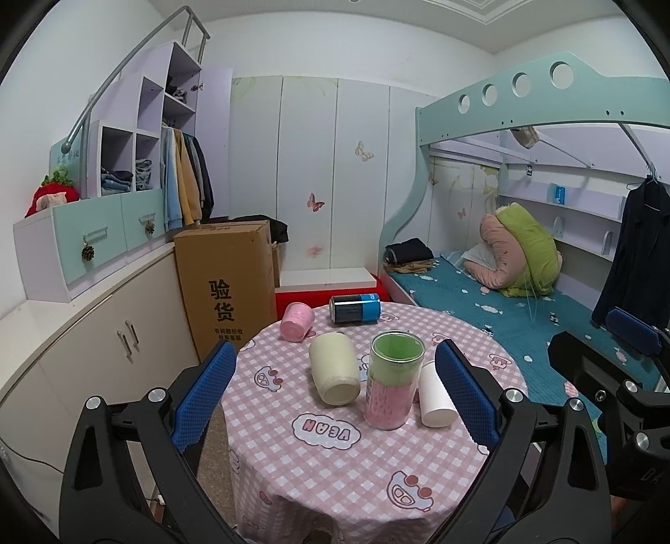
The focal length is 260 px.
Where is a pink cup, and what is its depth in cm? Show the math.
Location: (297, 322)
Edges: (288, 341), (305, 303)
Apparent span = √((305 - 288)² + (341 - 303)²) = 42 px
Actual span ≈ 8.9 cm
Distance = focal length × actual span / apparent span = 260 × 8.9 / 42 = 55.1 cm
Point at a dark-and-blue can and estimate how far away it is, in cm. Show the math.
Location: (355, 308)
Edges: (329, 311), (381, 308)
Apparent span = √((381 - 329)² + (311 - 308)²) = 52 px
Actual span ≈ 11.8 cm
Distance = focal length × actual span / apparent span = 260 × 11.8 / 52 = 59.0 cm
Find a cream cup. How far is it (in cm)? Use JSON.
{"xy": [334, 372], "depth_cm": 34.8}
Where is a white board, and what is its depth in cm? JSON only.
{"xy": [330, 285], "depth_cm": 166.1}
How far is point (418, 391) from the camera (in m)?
0.383
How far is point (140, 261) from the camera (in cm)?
85.2
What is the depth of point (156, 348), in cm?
83.4
